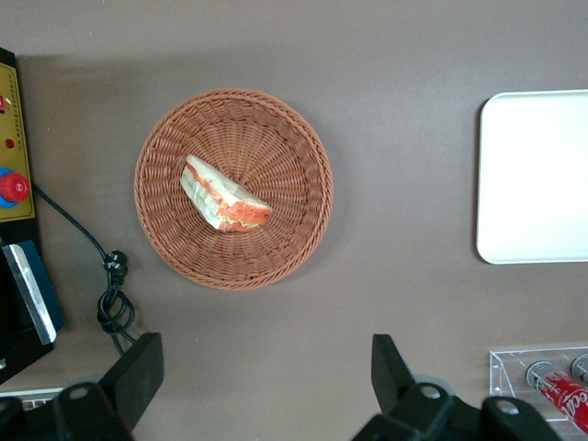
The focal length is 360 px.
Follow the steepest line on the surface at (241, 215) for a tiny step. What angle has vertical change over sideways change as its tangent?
approx. 66°
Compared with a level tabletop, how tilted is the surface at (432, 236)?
approx. 0°
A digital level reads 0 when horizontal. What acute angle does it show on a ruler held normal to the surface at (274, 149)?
approx. 88°
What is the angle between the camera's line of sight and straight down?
approx. 7°
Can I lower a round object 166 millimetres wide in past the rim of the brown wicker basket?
yes
